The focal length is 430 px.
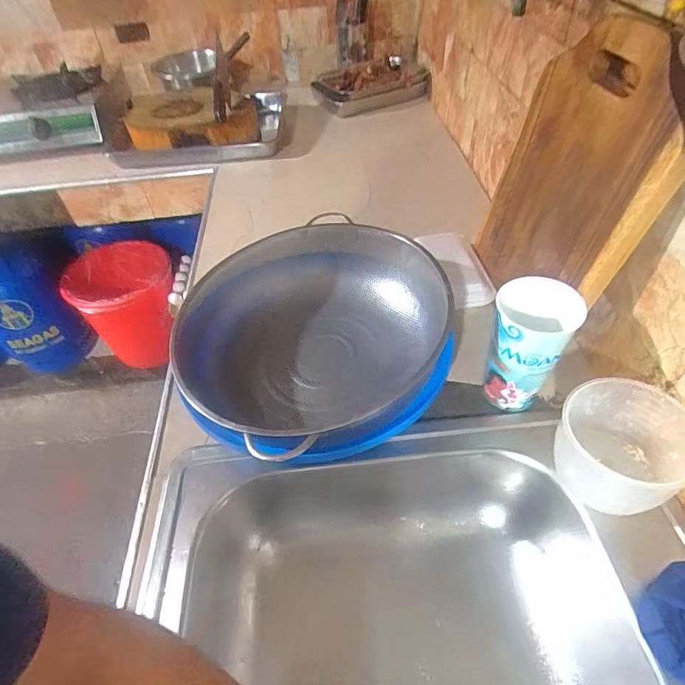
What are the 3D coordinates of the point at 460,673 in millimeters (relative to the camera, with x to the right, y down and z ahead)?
(133, 371, 483)

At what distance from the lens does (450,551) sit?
1.790 ft

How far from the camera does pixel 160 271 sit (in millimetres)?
1514

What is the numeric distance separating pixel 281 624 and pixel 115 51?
5.538 ft

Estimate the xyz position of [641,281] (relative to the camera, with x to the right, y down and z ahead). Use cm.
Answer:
(32.8, -6.7, 47.3)

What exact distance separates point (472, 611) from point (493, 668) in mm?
56

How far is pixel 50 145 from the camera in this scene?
3.565 feet

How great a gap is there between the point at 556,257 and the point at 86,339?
4.955ft

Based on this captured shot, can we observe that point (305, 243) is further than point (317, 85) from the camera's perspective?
No

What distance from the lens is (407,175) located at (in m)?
1.079

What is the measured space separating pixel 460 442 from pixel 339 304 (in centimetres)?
26.6

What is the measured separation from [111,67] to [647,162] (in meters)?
1.510

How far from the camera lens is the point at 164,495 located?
1.640 feet

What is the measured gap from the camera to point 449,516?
0.557m

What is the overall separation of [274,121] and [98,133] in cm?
47.8

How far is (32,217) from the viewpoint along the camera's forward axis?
3.617 feet

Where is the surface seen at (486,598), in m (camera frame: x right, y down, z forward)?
(0.174, 0.308, 0.518)

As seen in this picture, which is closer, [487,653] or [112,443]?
[487,653]

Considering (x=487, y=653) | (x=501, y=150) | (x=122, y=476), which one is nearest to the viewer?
(x=487, y=653)

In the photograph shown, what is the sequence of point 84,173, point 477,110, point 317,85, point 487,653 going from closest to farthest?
point 487,653 < point 477,110 < point 84,173 < point 317,85

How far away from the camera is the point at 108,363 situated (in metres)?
1.679

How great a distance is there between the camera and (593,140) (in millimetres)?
470

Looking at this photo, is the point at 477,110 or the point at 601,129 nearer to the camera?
the point at 601,129
